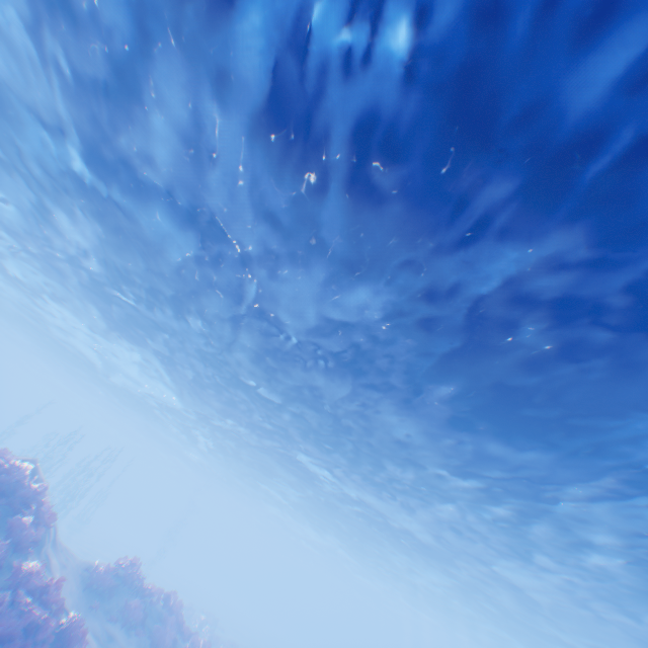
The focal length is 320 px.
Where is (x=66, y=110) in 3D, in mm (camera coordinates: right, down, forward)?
(-8084, -6686, 10164)

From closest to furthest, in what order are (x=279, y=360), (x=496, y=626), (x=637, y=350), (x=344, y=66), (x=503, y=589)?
(x=344, y=66) → (x=637, y=350) → (x=279, y=360) → (x=503, y=589) → (x=496, y=626)

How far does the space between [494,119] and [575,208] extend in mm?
2192

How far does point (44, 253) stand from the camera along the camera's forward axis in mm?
19281

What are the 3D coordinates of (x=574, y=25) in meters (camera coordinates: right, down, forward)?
(3.47, -4.13, 4.49)

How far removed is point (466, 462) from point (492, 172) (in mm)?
11960

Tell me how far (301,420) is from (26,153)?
1734 cm

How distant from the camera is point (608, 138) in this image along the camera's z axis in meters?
5.10

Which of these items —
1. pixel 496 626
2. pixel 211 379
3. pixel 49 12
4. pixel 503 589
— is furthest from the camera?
pixel 496 626

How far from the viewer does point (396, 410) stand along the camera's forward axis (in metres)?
13.5

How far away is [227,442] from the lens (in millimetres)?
31594

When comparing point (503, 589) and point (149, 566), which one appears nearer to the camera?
point (503, 589)

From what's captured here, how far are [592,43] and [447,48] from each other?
197cm

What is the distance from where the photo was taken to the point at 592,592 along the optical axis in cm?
1703

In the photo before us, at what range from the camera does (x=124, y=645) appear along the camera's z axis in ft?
43.9

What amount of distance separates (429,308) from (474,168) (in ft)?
12.4

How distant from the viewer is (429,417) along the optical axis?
500 inches

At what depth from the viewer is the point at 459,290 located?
8.19m

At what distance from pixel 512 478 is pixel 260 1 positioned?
650 inches

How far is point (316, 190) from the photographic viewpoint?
8.09 m

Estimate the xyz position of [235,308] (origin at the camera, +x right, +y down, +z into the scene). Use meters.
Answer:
(-3.74, -0.66, 13.70)

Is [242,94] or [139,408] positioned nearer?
[242,94]

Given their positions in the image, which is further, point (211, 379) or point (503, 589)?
point (503, 589)
